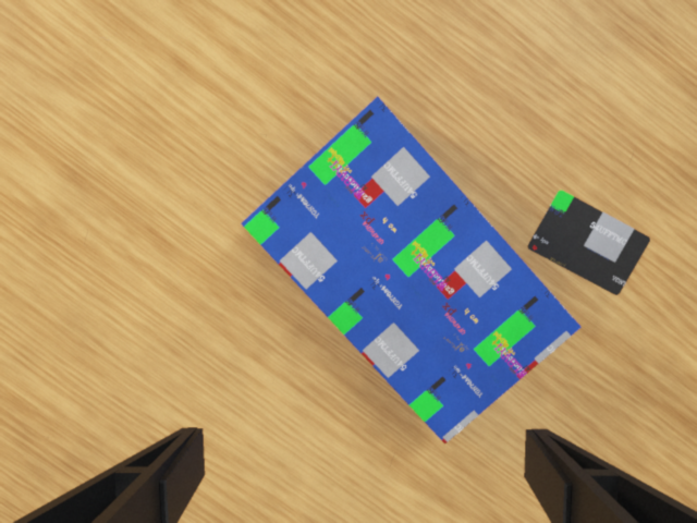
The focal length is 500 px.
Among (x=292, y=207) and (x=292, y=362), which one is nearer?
(x=292, y=207)

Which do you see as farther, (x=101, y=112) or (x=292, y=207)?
(x=101, y=112)

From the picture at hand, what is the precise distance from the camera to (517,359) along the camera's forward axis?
0.369 metres

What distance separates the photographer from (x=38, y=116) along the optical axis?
39.9 cm

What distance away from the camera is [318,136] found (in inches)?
15.73

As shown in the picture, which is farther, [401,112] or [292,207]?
[401,112]

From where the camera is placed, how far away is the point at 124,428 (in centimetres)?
42.3

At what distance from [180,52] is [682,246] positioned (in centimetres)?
43.3

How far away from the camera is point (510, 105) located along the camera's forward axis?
397mm

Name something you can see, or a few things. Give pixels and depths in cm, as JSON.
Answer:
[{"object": "box", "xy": [411, 271], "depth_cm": 36.3}, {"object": "card", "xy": [588, 242], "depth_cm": 40.6}]

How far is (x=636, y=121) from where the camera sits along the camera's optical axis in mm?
397

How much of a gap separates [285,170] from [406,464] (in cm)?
26.7

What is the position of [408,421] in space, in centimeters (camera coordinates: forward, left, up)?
(42.1, -5.1, -13.5)

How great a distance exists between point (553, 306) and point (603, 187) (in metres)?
0.114

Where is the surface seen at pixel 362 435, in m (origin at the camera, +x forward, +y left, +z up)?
(0.423, -0.012, -0.147)

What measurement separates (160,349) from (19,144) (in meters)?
0.200

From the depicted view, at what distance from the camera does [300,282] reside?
14.34 inches

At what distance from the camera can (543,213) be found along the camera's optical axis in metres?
0.404
